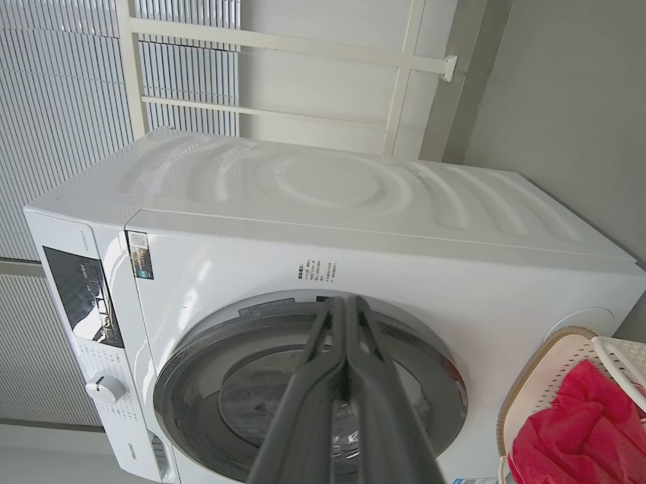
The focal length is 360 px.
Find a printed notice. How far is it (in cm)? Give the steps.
Position in the image: (316, 270)
Edge pixels: (297, 269), (336, 272)
Size in pixels = sqrt((336 - 297)^2 + (272 - 269)^2) = 39 px
Physical size ≈ 4.9 cm
Depth = focal length * physical size / size in pixels = 360 * 4.9 / 39 = 45.2 cm
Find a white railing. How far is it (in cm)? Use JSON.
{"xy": [404, 58], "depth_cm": 110.6}
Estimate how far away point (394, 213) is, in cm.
55.9
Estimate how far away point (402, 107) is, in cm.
124.0
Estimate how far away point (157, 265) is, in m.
0.457
